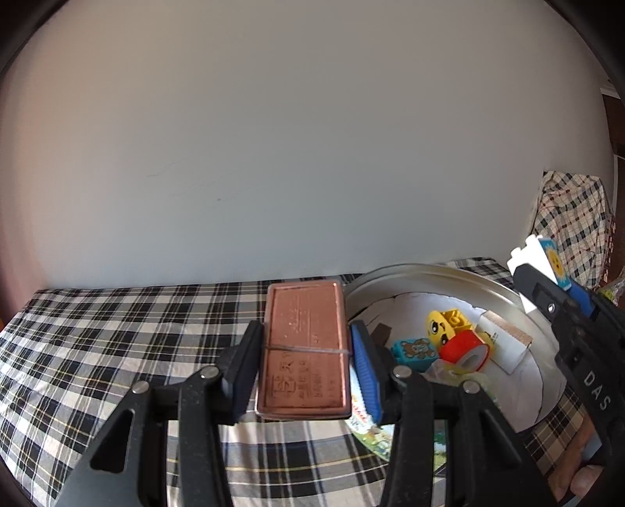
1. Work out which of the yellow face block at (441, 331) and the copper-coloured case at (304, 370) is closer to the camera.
The copper-coloured case.
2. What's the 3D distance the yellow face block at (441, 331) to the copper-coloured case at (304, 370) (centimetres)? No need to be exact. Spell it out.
Nineteen centimetres.
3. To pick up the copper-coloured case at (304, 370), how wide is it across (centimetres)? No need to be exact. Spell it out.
Four centimetres.
